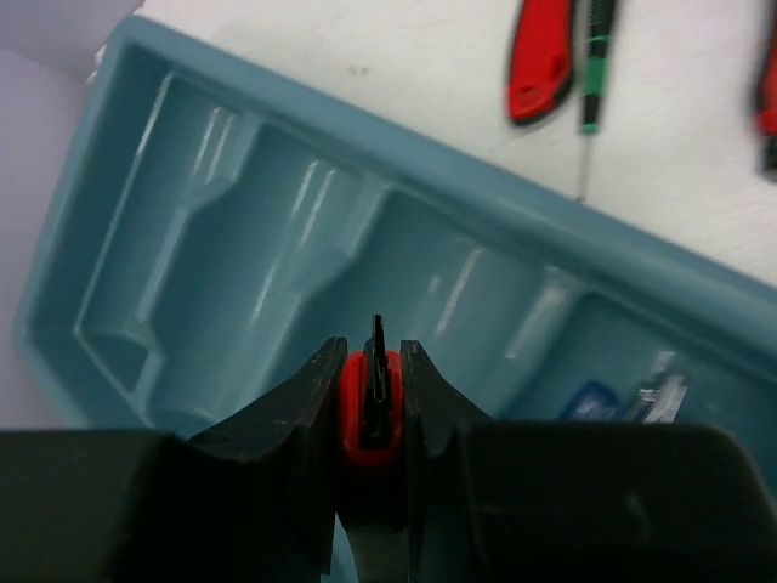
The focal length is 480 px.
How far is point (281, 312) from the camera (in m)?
0.27
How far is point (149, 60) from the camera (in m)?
0.36
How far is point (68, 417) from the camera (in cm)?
35.2
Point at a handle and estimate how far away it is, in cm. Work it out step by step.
Position in the image: (540, 73)
Opposite edges: (510, 60), (572, 63)
Apparent span = √((572 − 510)² + (63 − 60)²) = 62 px
Actual span ≈ 3.4 cm
Depth = focal length × actual span ÷ apparent span = 480 × 3.4 ÷ 62 = 26.3 cm
